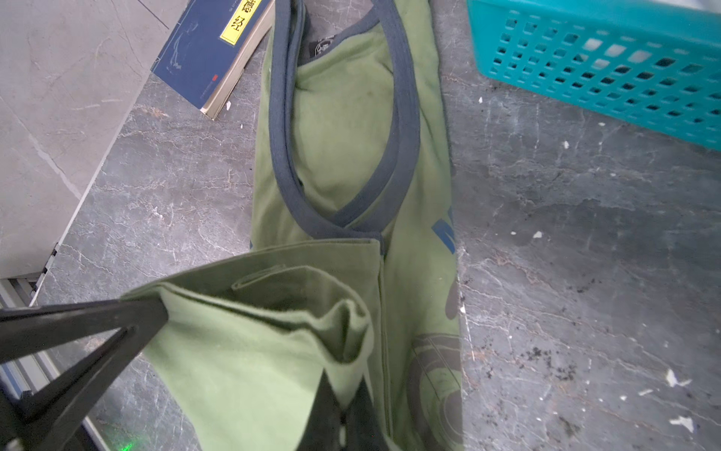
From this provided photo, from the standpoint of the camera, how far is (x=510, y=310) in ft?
0.629

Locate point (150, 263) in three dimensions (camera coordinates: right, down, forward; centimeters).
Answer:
(-23.2, 4.1, 29.6)

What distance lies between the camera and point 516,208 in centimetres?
19.9

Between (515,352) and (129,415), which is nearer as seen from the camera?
(515,352)

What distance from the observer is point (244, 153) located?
0.909ft

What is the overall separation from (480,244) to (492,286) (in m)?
0.031

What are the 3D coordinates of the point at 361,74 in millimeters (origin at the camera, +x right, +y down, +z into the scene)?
(12, -139, 249)

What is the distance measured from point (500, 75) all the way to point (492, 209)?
0.323ft

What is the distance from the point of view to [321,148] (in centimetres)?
25.1

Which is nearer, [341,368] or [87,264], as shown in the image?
[341,368]

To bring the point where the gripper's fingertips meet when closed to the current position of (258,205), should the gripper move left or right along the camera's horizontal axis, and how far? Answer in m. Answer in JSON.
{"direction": "left", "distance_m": 0.094}

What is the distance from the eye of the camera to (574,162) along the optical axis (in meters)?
0.192

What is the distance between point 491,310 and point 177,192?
1.126 ft

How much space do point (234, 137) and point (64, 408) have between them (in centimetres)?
24.1

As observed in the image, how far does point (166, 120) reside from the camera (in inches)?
12.52

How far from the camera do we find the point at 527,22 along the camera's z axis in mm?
132

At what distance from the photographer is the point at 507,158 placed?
20.6cm

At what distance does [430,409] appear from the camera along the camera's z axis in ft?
0.628

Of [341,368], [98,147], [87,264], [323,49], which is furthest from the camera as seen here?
[98,147]

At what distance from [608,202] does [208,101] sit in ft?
1.241

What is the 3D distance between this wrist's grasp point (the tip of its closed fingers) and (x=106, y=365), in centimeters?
11.9

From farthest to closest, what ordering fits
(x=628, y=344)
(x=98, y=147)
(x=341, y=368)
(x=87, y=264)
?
(x=98, y=147), (x=87, y=264), (x=628, y=344), (x=341, y=368)

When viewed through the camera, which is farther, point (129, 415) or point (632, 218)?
point (129, 415)

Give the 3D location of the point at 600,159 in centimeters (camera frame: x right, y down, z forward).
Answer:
(18.8, -4.6, 18.8)

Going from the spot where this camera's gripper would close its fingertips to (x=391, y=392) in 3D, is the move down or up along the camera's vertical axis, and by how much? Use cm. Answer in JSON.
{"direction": "down", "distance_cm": 7.0}

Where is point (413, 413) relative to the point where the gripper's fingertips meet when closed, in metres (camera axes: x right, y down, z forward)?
(0.049, 0.084, 0.098)

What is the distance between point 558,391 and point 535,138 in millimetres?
175
